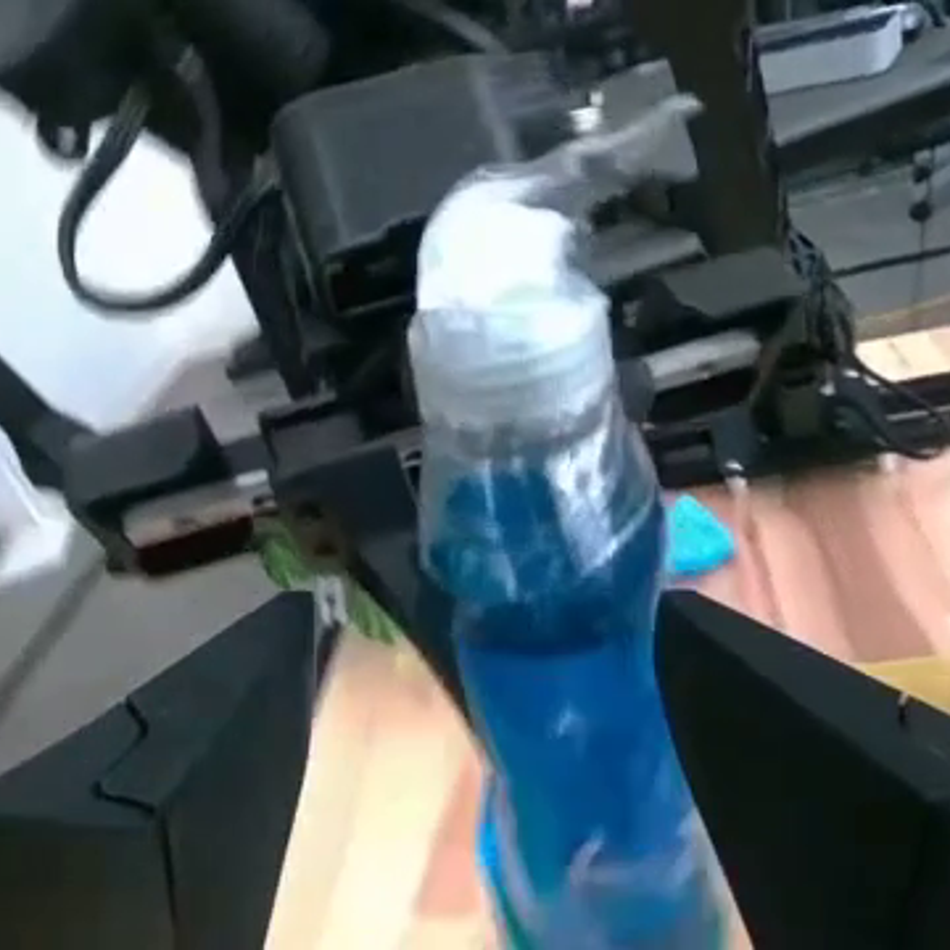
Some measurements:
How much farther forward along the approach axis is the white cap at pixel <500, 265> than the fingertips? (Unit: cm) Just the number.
3.4

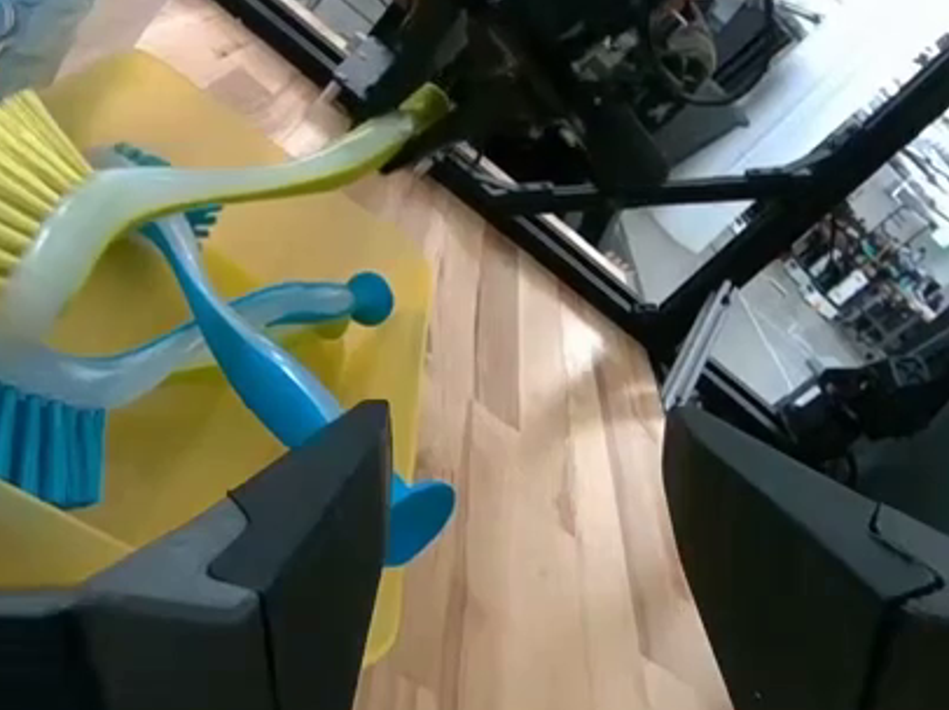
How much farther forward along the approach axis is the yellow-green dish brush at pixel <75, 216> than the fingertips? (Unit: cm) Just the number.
10.8

